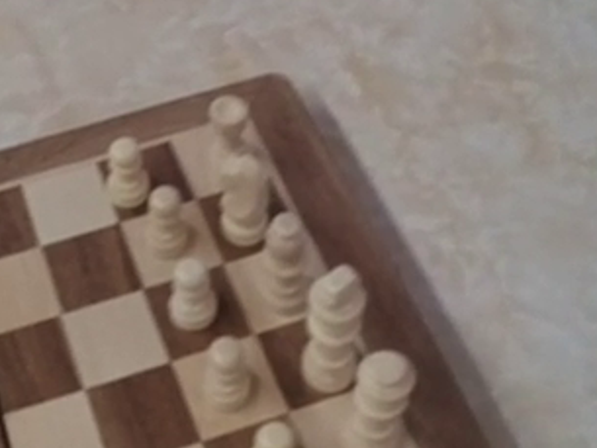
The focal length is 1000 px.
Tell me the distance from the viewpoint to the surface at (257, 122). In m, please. The estimated depth of the surface at (257, 122) from the camera is 0.390 m.
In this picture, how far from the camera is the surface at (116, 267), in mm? Looking through the camera, the surface at (116, 267) is about 347 mm away.
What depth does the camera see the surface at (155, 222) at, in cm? The camera sees the surface at (155, 222) at a depth of 33.7 cm.
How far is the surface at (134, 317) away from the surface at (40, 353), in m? The distance separating the surface at (134, 317) and the surface at (40, 353) is roughly 0.034 m.
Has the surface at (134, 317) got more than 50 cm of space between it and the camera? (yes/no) no
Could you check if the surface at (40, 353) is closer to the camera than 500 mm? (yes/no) yes
